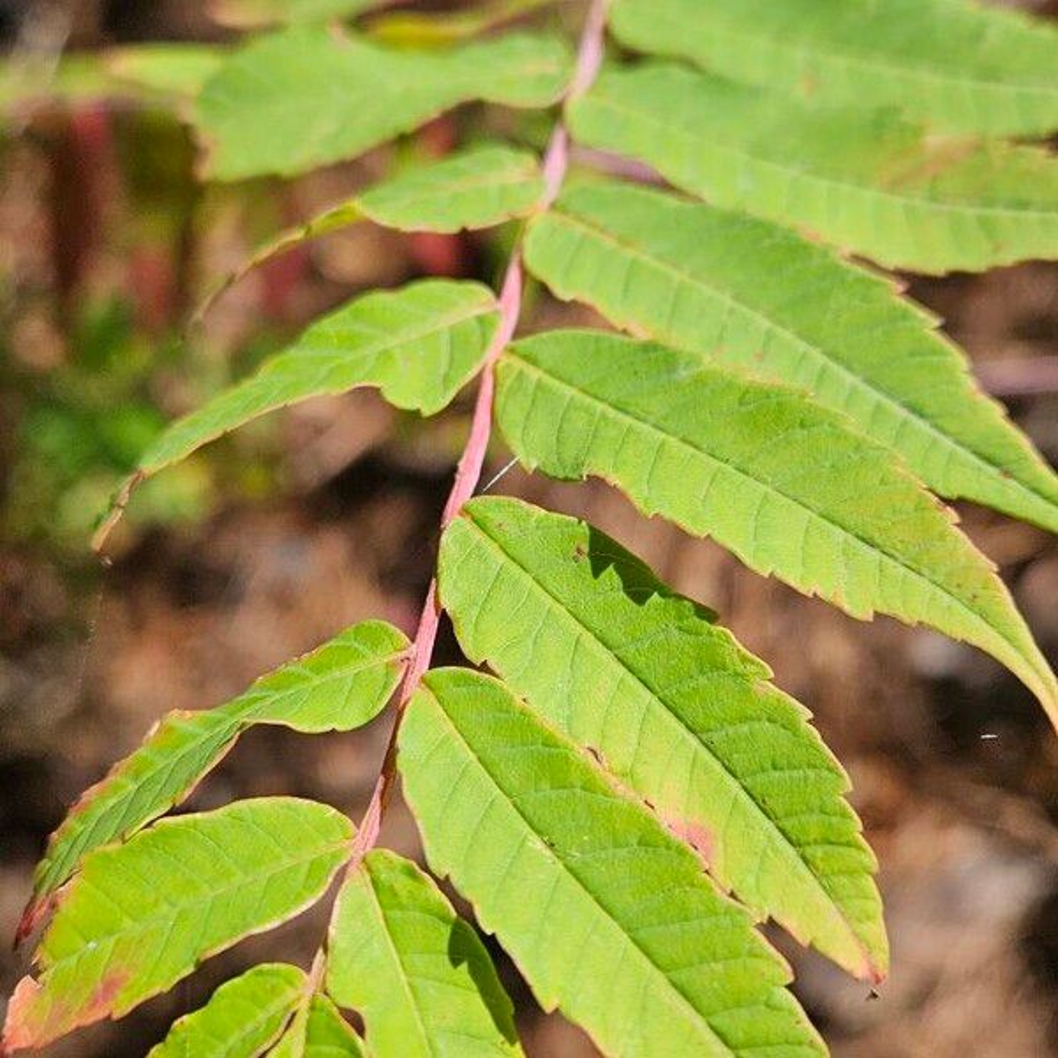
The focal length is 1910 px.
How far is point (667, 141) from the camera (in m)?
0.30
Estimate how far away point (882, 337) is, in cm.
25.3
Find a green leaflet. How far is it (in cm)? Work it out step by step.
Location: (669, 715)
Edge pixels: (464, 510), (887, 951)
Size in pixels = √((887 − 464)² + (951 − 510)²) = 611 px
True size ≈ 7.0 cm
Distance = focal length × true size / size in pixels = 1910 × 7.0 / 611 = 21.9 cm
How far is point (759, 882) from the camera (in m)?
0.21
